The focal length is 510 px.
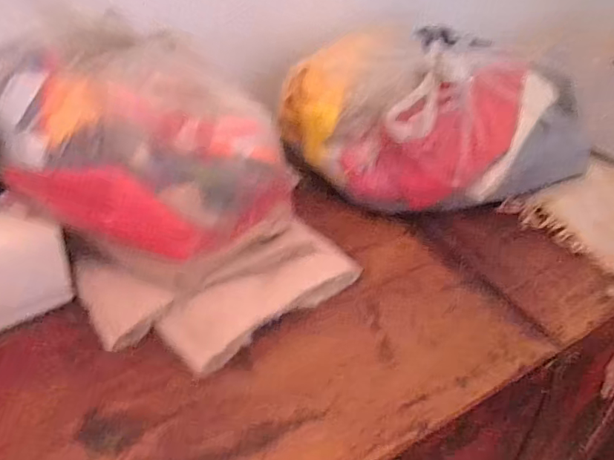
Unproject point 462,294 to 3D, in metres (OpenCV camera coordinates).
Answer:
(0.144, 0.060, 0.466)

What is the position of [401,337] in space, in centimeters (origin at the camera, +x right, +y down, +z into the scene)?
(7.8, 8.9, 42.1)

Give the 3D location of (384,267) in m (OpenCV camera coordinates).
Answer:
(0.076, 0.037, 0.496)

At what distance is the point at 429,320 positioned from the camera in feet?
1.432

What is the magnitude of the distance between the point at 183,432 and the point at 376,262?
0.234m

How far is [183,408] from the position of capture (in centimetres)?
37.7

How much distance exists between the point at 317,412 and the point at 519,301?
0.216 metres

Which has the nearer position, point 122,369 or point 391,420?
point 391,420

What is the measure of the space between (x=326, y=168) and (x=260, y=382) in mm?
249

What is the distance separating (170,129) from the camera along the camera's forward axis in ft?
1.284

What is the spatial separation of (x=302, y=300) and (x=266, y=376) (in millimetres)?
76

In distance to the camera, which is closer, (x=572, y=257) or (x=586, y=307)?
(x=586, y=307)

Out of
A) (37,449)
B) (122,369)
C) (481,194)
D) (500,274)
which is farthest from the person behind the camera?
(481,194)

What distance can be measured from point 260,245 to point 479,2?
60.8 centimetres

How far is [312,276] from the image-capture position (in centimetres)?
45.6

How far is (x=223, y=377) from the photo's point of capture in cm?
39.5

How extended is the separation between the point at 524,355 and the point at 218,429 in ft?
0.799

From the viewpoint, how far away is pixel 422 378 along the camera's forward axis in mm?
392

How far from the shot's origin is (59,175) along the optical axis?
0.365 metres

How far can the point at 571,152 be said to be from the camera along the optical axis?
55.6 centimetres

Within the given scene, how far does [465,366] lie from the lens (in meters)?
0.398

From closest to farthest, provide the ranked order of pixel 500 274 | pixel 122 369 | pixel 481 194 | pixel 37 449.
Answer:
pixel 37 449 < pixel 122 369 < pixel 500 274 < pixel 481 194

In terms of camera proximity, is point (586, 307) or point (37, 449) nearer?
point (37, 449)
